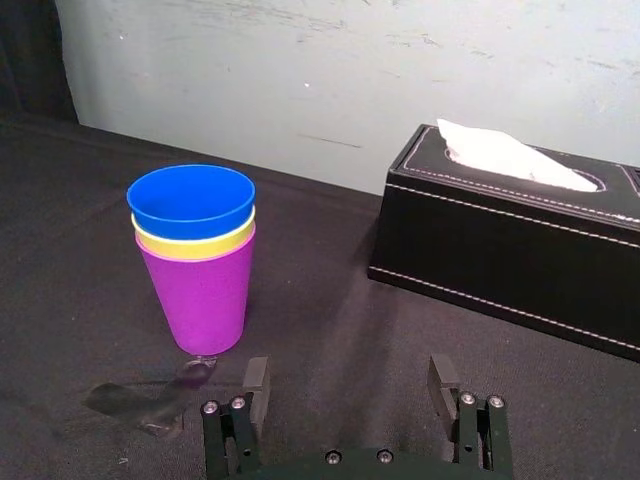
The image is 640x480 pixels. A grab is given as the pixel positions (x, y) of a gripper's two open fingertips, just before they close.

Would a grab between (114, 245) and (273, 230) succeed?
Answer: Yes

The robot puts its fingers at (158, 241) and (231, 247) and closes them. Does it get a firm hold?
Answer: No

